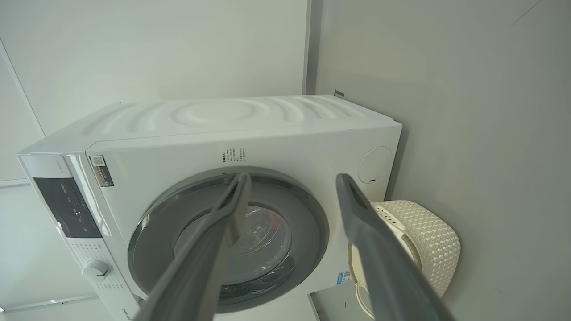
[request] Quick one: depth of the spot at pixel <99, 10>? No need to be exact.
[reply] The depth is 69 cm.
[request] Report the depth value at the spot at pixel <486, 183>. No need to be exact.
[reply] Estimated at 36 cm.
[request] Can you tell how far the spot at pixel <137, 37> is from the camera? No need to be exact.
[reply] About 75 cm.
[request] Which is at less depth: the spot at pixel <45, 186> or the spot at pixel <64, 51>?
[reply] the spot at pixel <45, 186>
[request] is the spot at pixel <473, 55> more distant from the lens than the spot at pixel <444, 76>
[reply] No
